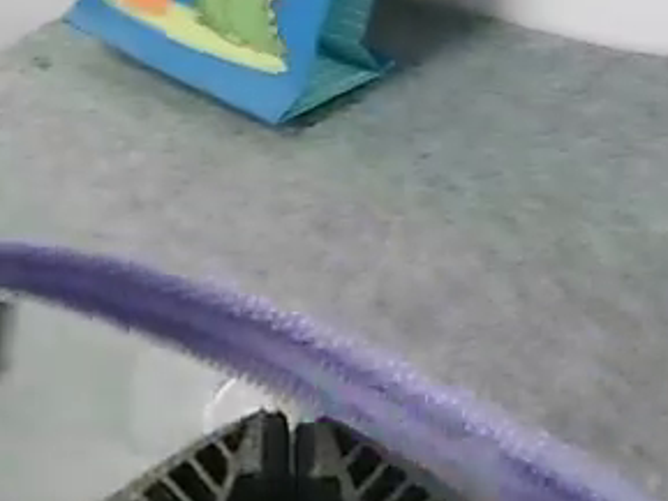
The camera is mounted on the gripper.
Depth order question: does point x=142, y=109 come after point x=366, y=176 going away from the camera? yep
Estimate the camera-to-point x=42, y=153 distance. Point x=42, y=153 appears at a camera distance of 539 mm.
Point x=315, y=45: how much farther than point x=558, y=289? In this image, point x=315, y=45 is behind point x=558, y=289 by roughly 106 mm.
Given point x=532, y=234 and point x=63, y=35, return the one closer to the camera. In the comparison between point x=532, y=234 and point x=63, y=35, the closer to the camera is point x=532, y=234.
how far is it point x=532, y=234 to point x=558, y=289 The actual distance between point x=532, y=234 and point x=558, y=289 is close to 35 mm.
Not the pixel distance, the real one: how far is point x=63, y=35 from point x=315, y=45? A string stretched from point x=63, y=35 to point x=315, y=45 would measure 221 mm.
